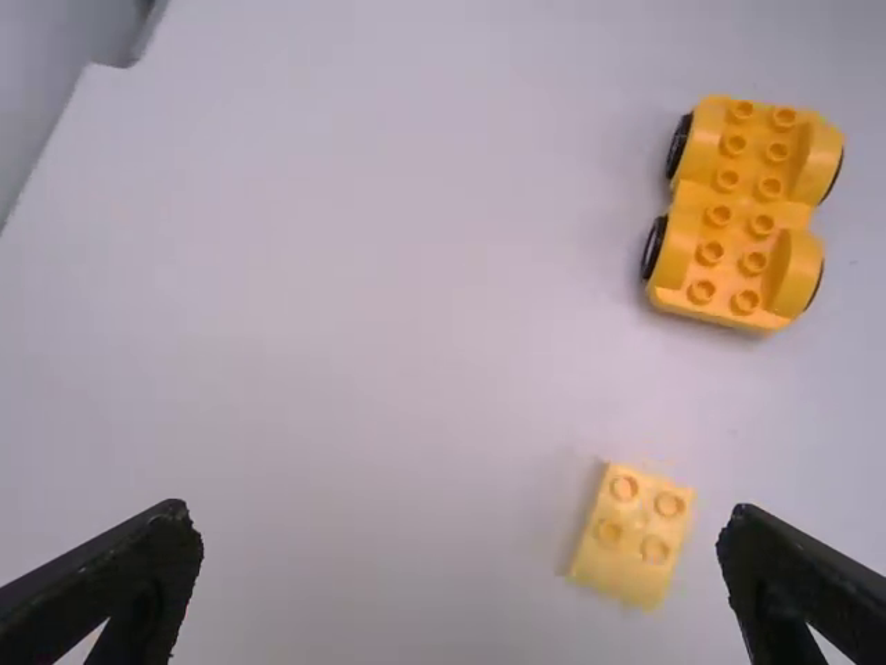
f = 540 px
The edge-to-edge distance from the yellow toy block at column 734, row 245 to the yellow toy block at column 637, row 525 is 6.1 centimeters.
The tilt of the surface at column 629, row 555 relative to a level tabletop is 9 degrees.
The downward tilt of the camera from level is 73 degrees.
